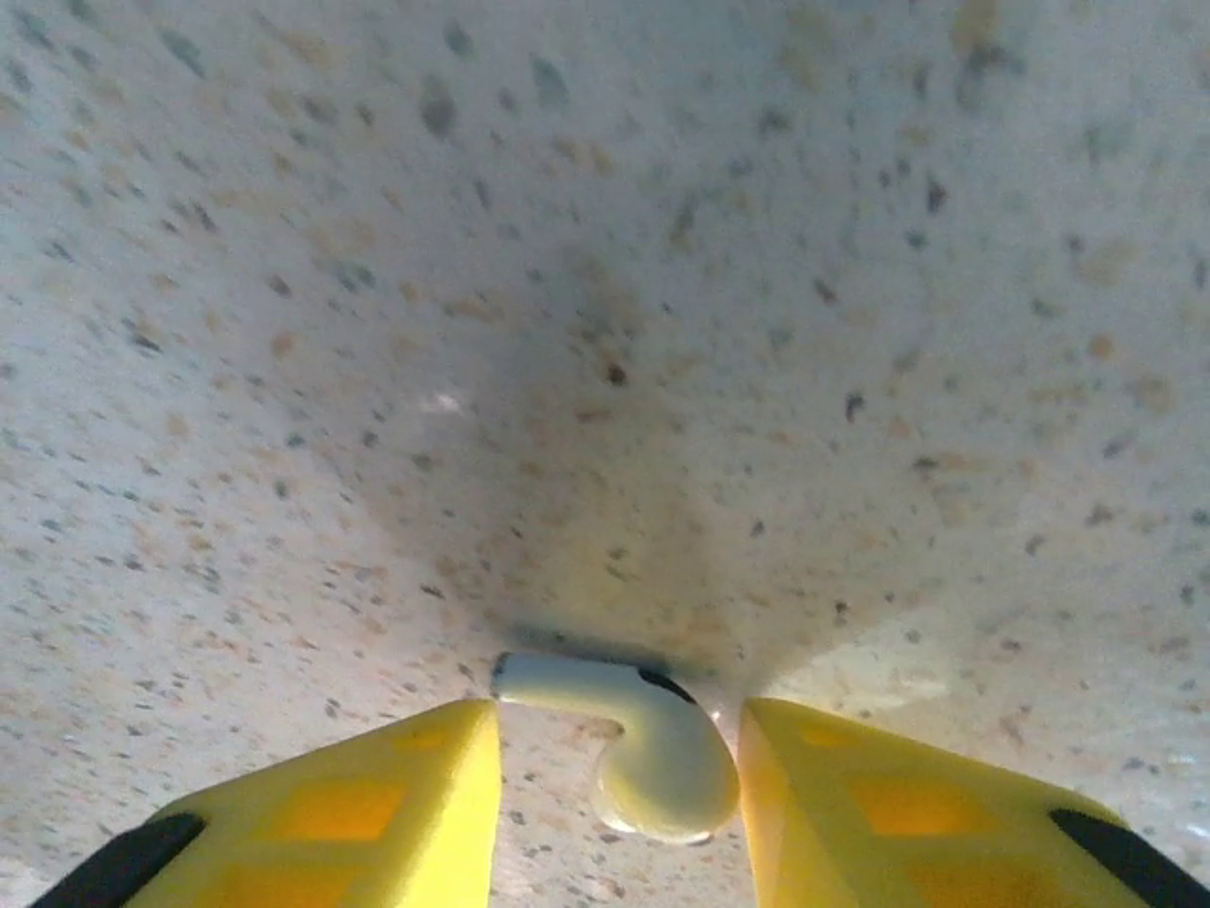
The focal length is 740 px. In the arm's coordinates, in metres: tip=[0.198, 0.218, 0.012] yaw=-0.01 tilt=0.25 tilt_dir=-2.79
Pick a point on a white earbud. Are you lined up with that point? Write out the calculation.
White earbud: at (666, 785)
Going straight down, the gripper lands at: (618, 736)
Error right in the picture ≈ 0.007 m
Error up in the picture ≈ -0.001 m
Picture right, in the arm's axes = (cos(yaw), sin(yaw)) = (cos(-0.01), sin(-0.01)) = (1.000, -0.010)
Picture up, in the arm's axes = (-sin(yaw), cos(yaw)) = (0.010, 1.000)
Move = error right × picture right + error up × picture up = 0.007 × (1.000, -0.010) + (-0.001) × (0.010, 1.000) = (0.007, -0.001) m
Goal = tip + move = (0.198, 0.218) + (0.007, -0.001) = (0.205, 0.217) m
Length of the move = √(0.007² + (-0.001)²) = 0.007 m
Lined up (within 0.02 m)? 0.007 < 0.02, so yes
